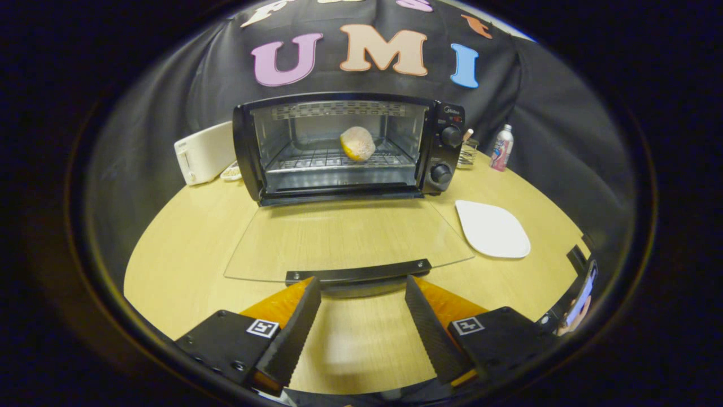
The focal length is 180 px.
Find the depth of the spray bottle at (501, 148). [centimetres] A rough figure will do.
46 cm.
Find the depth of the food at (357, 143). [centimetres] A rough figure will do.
25 cm.
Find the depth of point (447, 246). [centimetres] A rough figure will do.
23 cm.
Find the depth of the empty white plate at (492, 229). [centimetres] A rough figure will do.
25 cm.
